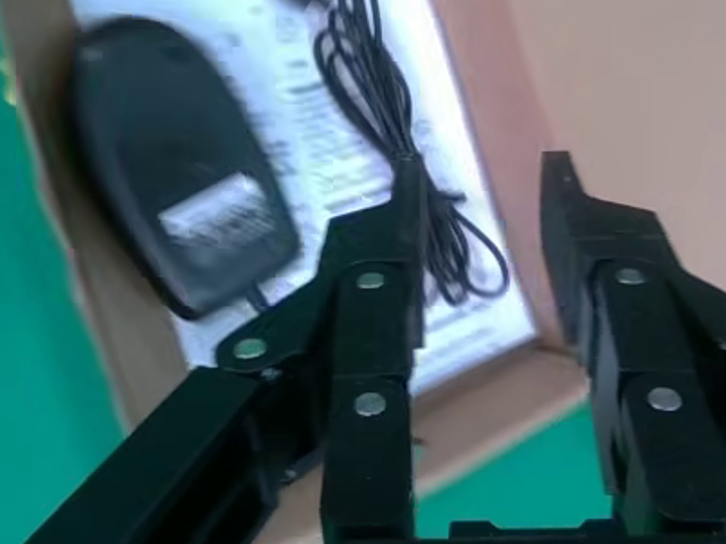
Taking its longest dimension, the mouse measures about 11cm.
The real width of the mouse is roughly 6cm.
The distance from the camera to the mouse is 27cm.
